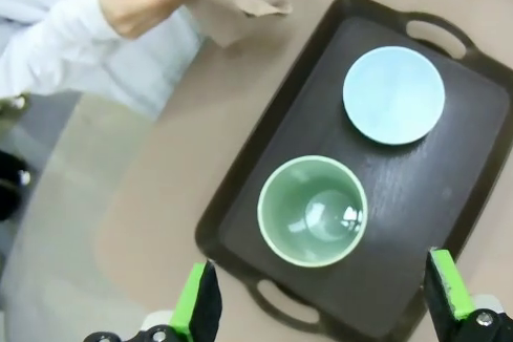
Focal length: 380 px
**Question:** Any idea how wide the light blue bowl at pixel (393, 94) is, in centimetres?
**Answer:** 11.4

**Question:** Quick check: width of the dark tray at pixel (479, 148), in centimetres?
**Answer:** 28.4

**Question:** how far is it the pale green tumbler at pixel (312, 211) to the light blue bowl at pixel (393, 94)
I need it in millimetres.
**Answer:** 165

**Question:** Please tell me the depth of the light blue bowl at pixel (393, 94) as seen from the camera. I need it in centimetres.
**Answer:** 41.0

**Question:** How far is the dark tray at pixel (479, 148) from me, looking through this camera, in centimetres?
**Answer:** 43.1

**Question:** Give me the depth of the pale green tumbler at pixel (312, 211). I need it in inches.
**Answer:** 17.6

